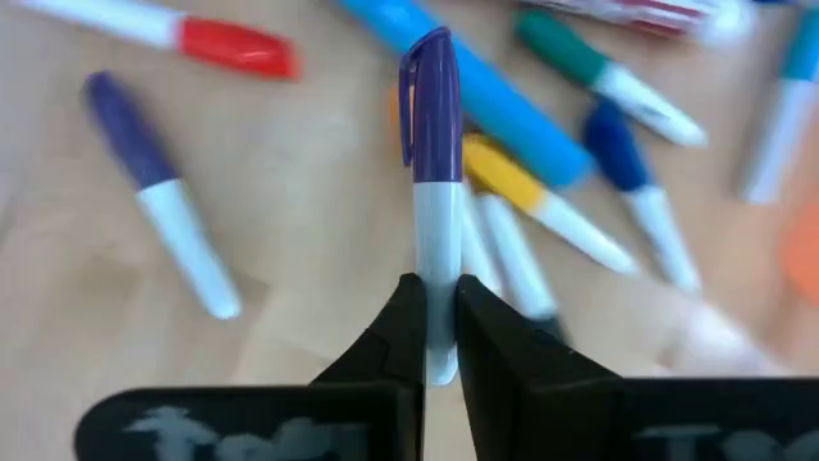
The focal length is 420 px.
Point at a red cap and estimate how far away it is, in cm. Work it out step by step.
Pixel: (246, 50)
Edge pixels: (235, 69), (246, 28)
Size in pixels = √((246 − 235)² + (69 − 28)²) = 42 px
True size ≈ 1.3 cm
Depth = focal length × true size / size in pixels = 420 × 1.3 / 42 = 13.0 cm
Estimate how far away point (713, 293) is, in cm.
18.1
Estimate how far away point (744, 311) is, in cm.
18.5
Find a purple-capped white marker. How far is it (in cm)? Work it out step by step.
Pixel: (132, 136)
Edge pixels: (96, 74), (228, 317)
Size in pixels = √((228 − 96)² + (317 − 74)²) = 277 px
True size ≈ 8.9 cm
Depth = focal length × true size / size in pixels = 420 × 8.9 / 277 = 13.5 cm
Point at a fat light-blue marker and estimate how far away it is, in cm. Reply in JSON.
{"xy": [513, 122], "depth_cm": 14.2}
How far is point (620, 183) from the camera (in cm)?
16.2
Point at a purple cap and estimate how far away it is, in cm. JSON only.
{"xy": [433, 128], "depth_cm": 10.2}
